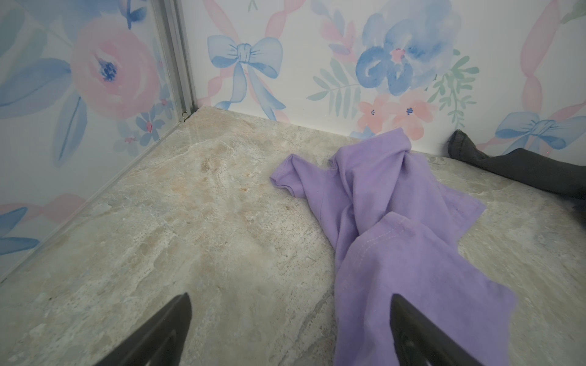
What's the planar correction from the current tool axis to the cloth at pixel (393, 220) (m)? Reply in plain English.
It's 0.102 meters right and 0.025 meters down in the gripper's frame.
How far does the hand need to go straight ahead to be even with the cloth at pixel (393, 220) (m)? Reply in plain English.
I'd say 0.097 meters.
